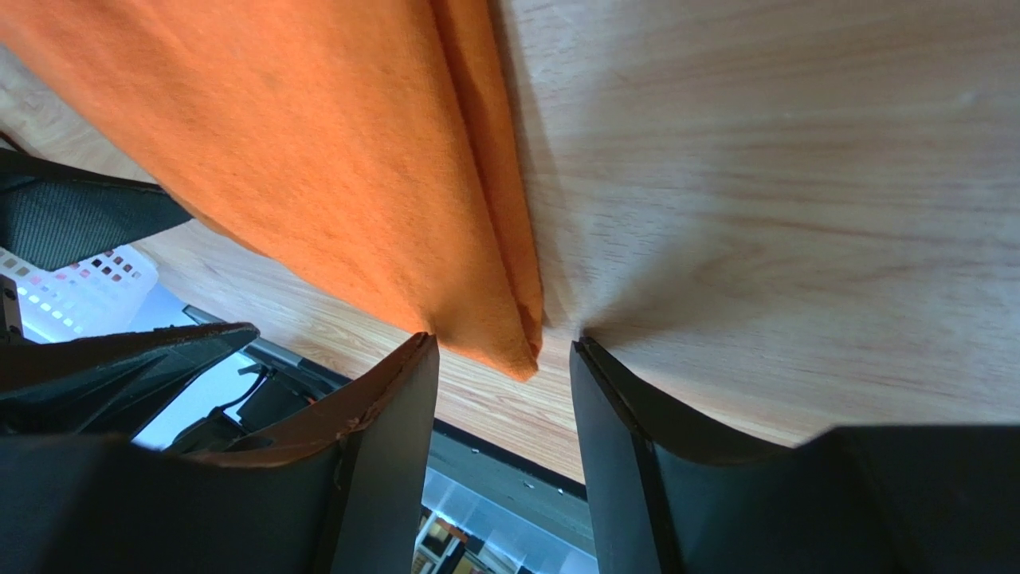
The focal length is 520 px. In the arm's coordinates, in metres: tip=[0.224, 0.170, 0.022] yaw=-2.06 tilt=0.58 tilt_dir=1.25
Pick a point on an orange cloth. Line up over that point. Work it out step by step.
Orange cloth: pixel (309, 112)
Going straight down, the gripper lands at: (501, 344)
Gap right in the picture ≈ -0.045 m
Gap up in the picture ≈ 0.065 m
Picture right, in the arm's axes = (cos(yaw), sin(yaw)) = (cos(-2.06), sin(-2.06)) = (-0.470, -0.883)
Picture up, in the arm's axes = (-sin(yaw), cos(yaw)) = (0.883, -0.470)
Move = gap right × picture right + gap up × picture up = -0.045 × (-0.470, -0.883) + 0.065 × (0.883, -0.470) = (0.079, 0.009) m
Target = tip + move = (0.224, 0.170) + (0.079, 0.009) = (0.303, 0.179) m
Length of the move = √(0.079² + 0.009²) = 0.080 m
Already lined up (within 0.02 m)? 0.080 ≥ 0.02, so no
